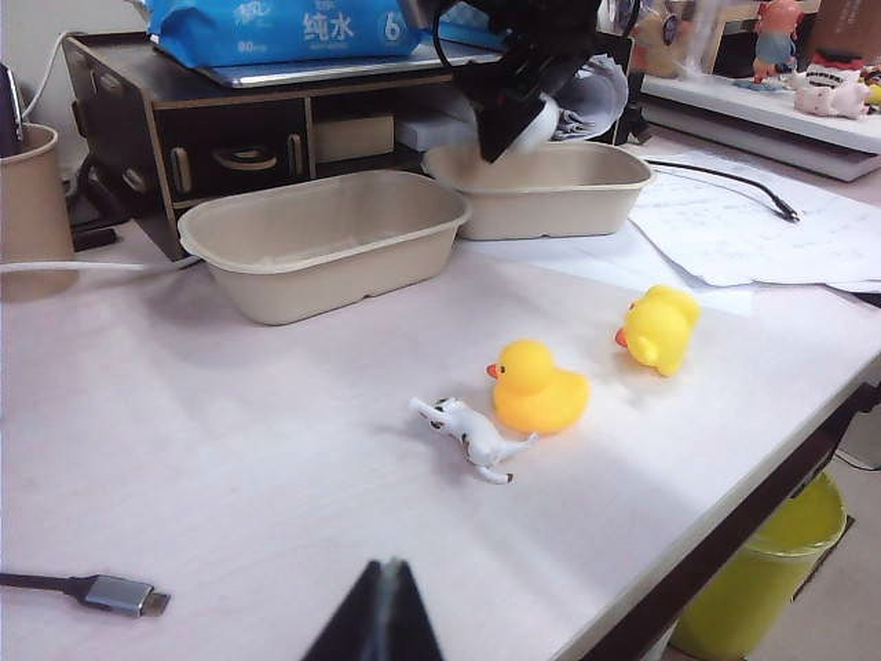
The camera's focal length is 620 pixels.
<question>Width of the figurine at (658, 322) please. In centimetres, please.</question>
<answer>3.5 cm</answer>
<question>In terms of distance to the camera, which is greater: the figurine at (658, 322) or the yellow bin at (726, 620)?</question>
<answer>The yellow bin</answer>
